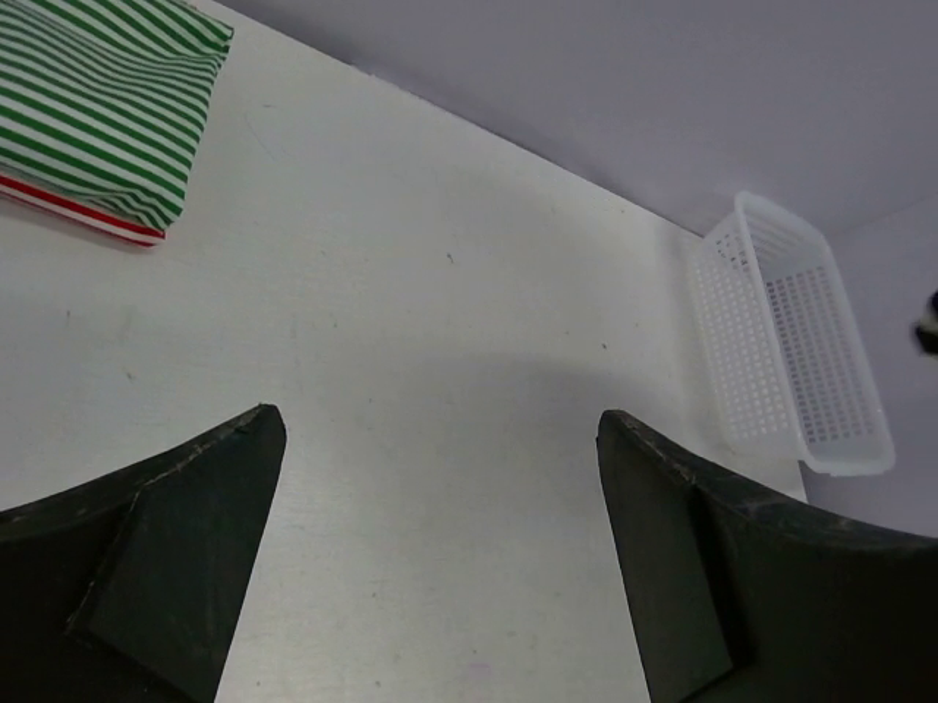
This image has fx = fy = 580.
* **hand lateral shift for the striped cloth located at (x=106, y=79):** Left by 0.200 m
* **fingers to the striped cloth located at (x=106, y=79) forward along the tool axis:** 0.249 m
